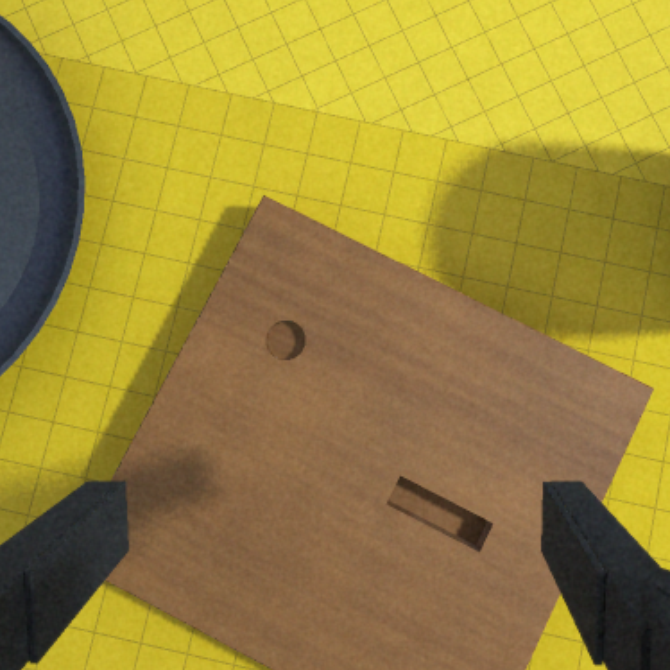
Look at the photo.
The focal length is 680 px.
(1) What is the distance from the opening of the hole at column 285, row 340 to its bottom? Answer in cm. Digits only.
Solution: 0.4
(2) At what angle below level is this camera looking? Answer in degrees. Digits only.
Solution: 84
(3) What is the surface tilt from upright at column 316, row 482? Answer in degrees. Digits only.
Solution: 90
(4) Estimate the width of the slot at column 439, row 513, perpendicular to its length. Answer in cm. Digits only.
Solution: 0.9
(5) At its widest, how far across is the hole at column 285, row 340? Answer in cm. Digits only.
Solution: 1.2
